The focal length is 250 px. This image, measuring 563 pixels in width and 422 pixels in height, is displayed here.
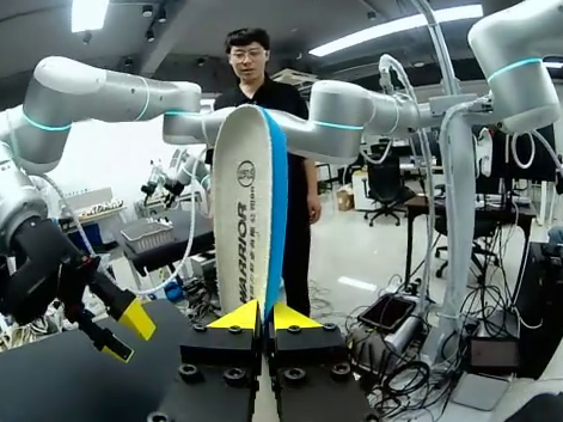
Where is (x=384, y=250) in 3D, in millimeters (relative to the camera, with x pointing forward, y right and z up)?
(2580, 1125, -427)

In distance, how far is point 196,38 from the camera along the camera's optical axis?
3474 mm

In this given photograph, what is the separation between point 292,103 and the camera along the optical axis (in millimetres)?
983

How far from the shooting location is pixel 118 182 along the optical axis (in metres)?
3.87

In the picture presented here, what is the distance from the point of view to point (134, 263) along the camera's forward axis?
109.1 centimetres

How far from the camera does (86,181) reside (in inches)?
135.35

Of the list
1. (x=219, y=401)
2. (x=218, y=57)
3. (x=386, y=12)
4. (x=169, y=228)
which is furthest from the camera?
(x=218, y=57)

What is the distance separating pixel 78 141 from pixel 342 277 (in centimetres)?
462.0

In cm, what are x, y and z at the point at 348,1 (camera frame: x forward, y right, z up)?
(286.1, 111.6, 328.5)

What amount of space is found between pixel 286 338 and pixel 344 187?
473.1cm

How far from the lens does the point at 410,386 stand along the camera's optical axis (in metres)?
0.79

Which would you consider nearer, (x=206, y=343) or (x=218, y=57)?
(x=206, y=343)

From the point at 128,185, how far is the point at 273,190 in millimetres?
4802

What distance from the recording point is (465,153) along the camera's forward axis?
0.65m

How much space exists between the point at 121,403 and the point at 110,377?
0.08 m

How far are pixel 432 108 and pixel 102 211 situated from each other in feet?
14.74

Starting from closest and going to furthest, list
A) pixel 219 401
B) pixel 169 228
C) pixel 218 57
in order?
1. pixel 219 401
2. pixel 169 228
3. pixel 218 57

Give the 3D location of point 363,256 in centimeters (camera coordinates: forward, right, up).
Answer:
(253.1, 86.9, -47.4)

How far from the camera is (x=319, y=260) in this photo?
2.61m

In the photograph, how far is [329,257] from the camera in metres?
2.66

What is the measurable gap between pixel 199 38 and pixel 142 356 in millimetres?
4691

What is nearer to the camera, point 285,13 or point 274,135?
point 274,135

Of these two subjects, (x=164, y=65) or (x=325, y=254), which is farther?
(x=164, y=65)
